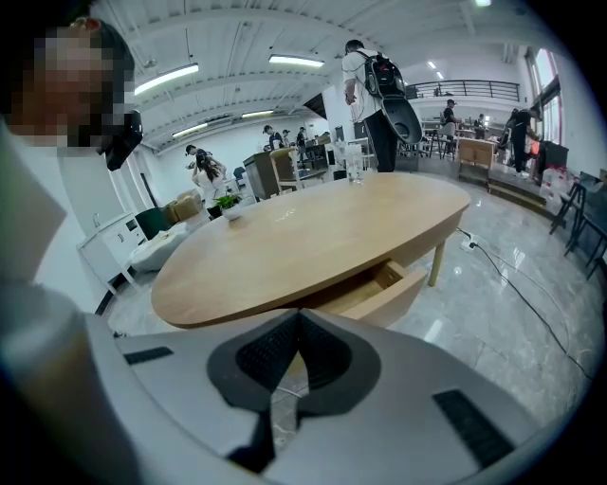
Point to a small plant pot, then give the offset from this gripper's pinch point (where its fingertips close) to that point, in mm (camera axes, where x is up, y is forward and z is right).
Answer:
(229, 212), offset (135, 322, -225)

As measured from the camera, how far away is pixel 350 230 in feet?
0.844

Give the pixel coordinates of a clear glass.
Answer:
(353,164)

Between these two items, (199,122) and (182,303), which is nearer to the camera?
(182,303)

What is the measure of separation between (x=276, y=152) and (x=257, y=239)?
1.050 meters

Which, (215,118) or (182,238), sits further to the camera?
(215,118)

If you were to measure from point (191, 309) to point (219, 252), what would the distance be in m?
0.146

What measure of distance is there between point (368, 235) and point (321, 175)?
1.182 metres

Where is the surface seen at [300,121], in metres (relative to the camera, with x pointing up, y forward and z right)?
(4.248, 4.374, -0.073)

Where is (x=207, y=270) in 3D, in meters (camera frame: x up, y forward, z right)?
(-0.062, 0.241, -0.181)

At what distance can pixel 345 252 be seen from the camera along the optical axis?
0.210 metres

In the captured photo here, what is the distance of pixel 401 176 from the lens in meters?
0.540

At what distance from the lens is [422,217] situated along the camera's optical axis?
0.242 meters

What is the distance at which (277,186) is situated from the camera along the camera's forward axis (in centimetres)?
182.2

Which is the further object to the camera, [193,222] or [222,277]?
[193,222]

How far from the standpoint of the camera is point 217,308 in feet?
0.534

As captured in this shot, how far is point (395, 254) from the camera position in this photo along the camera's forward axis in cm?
21.1

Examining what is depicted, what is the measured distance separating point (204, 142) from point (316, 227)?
5704mm

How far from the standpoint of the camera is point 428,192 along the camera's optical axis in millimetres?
341
